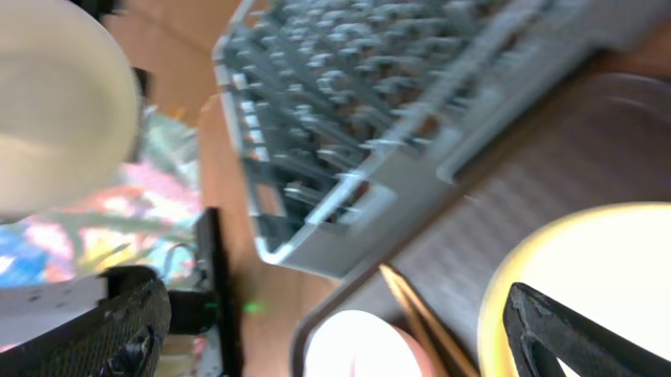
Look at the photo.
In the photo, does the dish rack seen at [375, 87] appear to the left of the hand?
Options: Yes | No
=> No
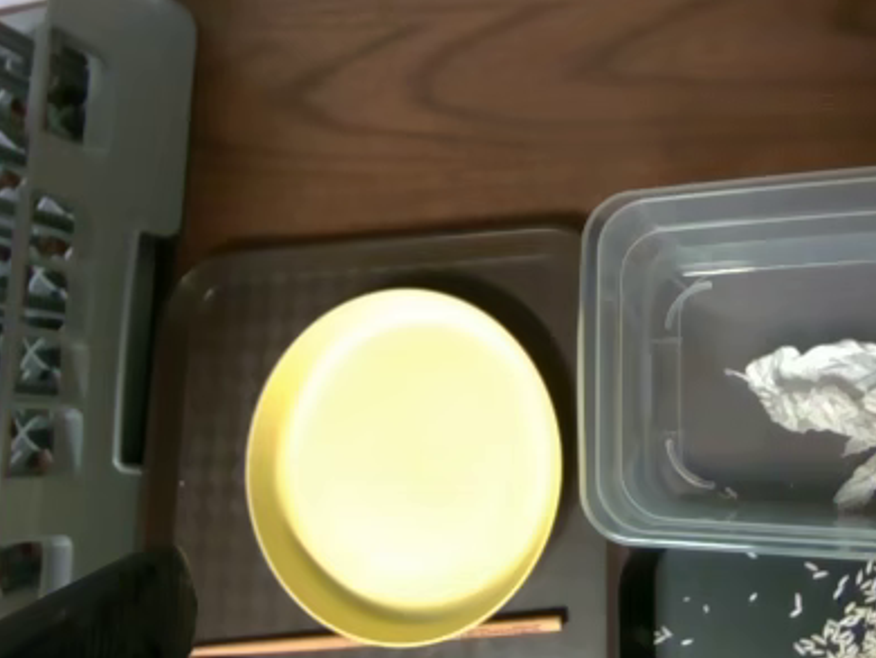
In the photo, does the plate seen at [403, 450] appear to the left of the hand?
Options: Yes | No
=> Yes
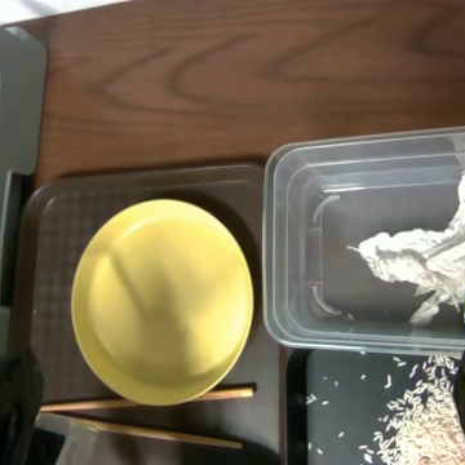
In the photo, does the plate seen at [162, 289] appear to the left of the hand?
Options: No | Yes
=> Yes
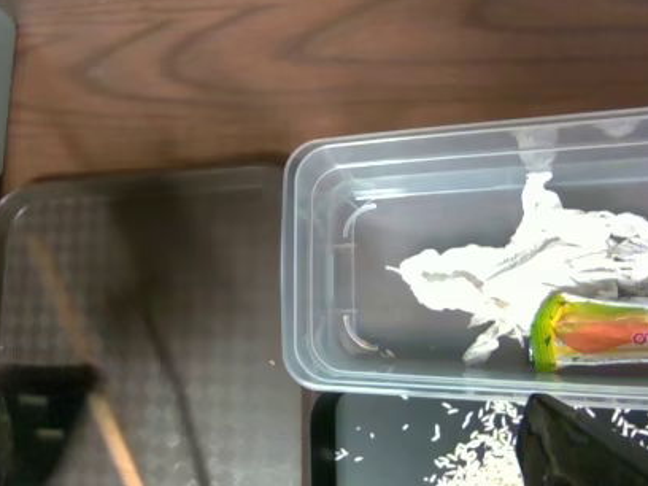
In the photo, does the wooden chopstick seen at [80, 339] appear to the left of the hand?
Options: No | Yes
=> Yes
